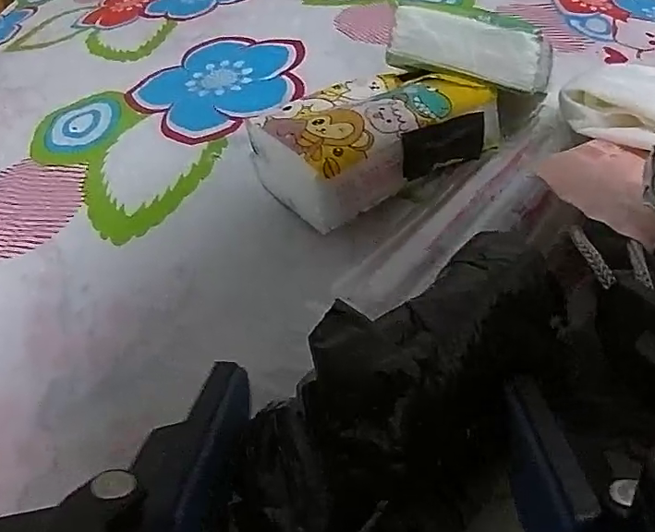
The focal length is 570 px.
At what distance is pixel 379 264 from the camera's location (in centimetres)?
16.7

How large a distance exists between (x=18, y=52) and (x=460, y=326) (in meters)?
0.331

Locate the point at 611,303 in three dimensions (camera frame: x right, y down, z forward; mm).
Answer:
(61, 9, 112)

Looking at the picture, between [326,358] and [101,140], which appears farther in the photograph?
[101,140]

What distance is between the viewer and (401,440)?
90 millimetres

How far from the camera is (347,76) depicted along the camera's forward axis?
0.787 ft

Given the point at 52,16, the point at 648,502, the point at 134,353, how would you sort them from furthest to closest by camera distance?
the point at 52,16, the point at 134,353, the point at 648,502

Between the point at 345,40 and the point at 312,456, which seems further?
the point at 345,40

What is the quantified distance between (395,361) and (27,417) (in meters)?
0.109

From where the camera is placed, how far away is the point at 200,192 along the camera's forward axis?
194 mm

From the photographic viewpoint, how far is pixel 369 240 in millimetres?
173

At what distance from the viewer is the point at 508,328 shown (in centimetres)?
10.4

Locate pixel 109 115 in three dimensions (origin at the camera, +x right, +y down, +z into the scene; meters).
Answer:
(-0.098, -0.065, 0.234)

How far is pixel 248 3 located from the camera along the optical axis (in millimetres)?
311

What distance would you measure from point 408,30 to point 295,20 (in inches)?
5.23

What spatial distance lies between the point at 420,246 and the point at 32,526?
0.431 feet

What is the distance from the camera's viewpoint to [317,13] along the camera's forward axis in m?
0.292
